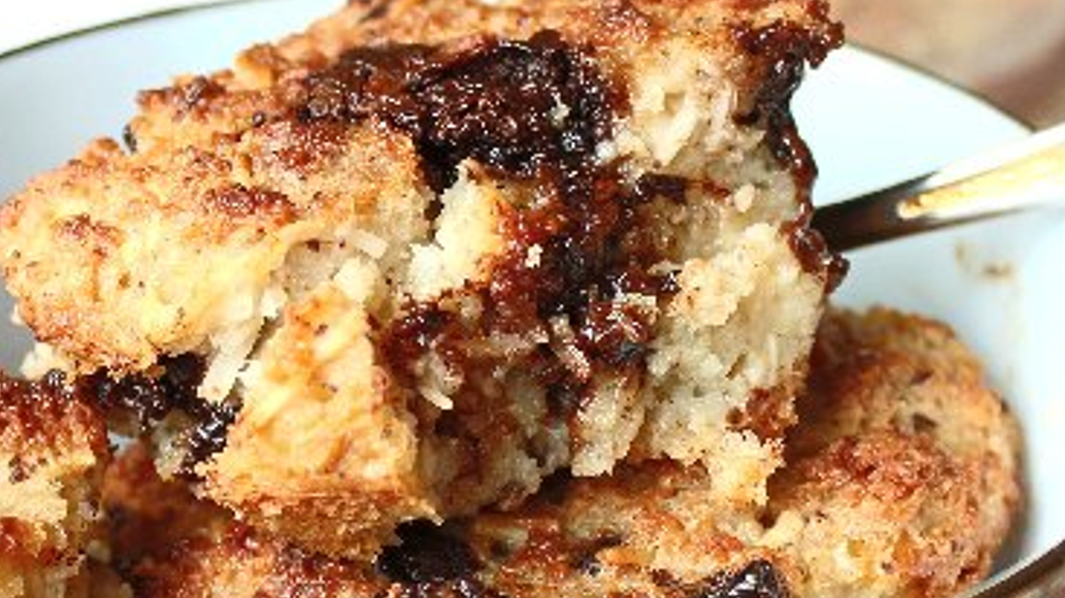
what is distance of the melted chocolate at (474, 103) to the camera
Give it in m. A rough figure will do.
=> approximately 0.26 meters
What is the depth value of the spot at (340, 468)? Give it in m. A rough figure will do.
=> approximately 0.25 meters
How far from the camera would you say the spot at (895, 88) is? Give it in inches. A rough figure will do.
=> approximately 12 inches
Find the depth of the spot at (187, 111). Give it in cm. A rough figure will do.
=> approximately 27 centimeters
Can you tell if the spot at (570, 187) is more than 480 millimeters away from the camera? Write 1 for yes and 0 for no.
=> 0
